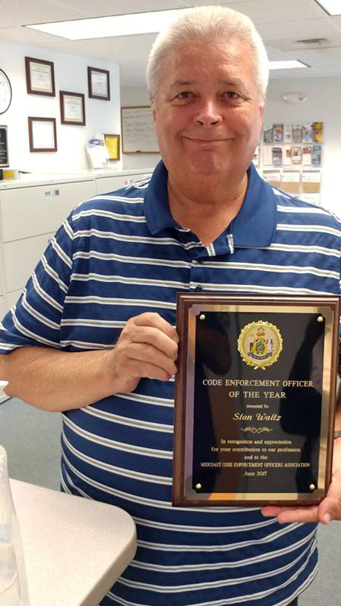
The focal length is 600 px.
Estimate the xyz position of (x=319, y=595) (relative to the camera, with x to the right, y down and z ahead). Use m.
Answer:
(0.57, 1.12, 2.28)

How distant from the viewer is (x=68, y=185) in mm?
4361

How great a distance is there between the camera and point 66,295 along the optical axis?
1106mm

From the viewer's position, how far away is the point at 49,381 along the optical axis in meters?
1.06

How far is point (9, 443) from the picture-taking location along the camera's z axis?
3466 mm

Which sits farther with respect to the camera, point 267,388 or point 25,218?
point 25,218

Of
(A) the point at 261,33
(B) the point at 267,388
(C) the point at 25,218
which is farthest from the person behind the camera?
(A) the point at 261,33

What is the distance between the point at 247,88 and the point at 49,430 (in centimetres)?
297

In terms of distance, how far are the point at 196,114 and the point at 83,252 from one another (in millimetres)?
317

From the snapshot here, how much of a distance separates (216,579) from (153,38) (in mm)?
4544

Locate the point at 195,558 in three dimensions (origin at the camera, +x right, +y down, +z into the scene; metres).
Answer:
(0.04, 0.45, 1.04)

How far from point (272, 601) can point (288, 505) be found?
280 mm

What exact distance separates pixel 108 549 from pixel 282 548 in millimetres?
374

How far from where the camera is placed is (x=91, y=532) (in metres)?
0.91

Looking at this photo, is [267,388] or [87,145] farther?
[87,145]

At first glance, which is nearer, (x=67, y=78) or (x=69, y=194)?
(x=69, y=194)

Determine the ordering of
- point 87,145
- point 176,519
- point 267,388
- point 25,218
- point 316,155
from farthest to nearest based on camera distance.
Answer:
point 316,155 → point 87,145 → point 25,218 → point 176,519 → point 267,388

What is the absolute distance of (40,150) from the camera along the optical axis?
202 inches

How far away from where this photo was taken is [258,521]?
105 centimetres

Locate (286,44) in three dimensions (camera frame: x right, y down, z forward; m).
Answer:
(1.01, -2.26, 5.26)

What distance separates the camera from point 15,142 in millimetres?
4831

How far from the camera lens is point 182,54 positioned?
3.41 ft

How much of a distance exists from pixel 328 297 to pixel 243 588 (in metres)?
0.56
